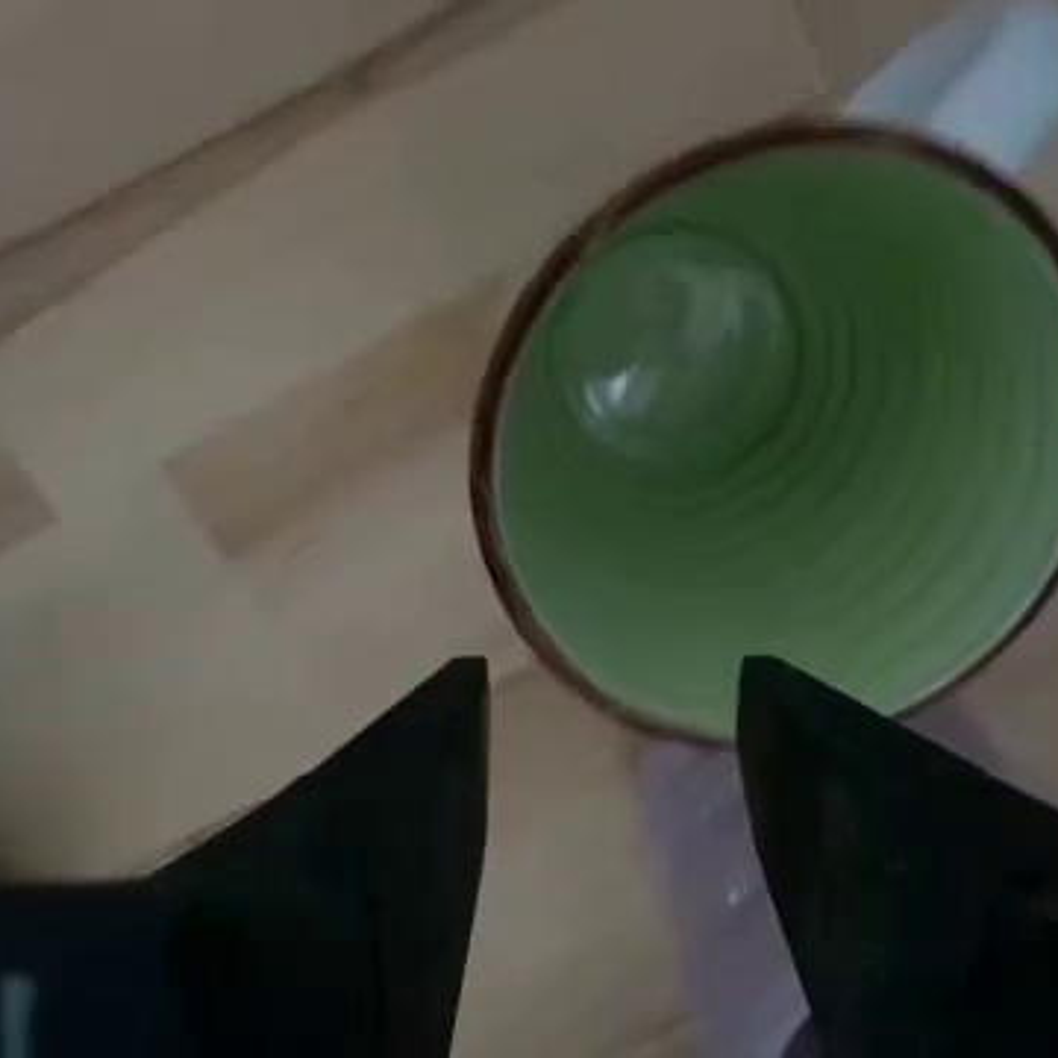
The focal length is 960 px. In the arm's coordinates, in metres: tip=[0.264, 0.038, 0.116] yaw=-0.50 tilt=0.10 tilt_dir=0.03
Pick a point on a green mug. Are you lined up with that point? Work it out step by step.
Green mug: pixel (797, 412)
Going straight down, the gripper lands at: (596, 622)
Gap right in the image ≈ 0.050 m
Gap up in the image ≈ 0.018 m
Image right, in the arm's axes = (cos(yaw), sin(yaw)) = (cos(-0.50), sin(-0.50)) = (0.878, -0.479)
Image up, in the arm's axes = (-sin(yaw), cos(yaw)) = (0.479, 0.878)
Move = gap right × image right + gap up × image up = 0.050 × (0.878, -0.479) + 0.018 × (0.479, 0.878) = (0.053, -0.008) m
Goal = tip + move = (0.264, 0.038) + (0.053, -0.008) = (0.317, 0.030) m
Distance to move = √(0.053² + (-0.008)²) = 0.054 m
Lined up (within 0.02 m)? 0.054 ≥ 0.02, so no
